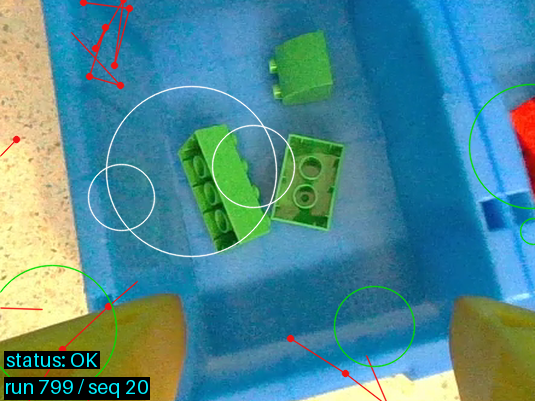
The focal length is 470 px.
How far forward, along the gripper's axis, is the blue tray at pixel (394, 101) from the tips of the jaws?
~162 millimetres

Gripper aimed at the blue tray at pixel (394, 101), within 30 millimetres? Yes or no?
no

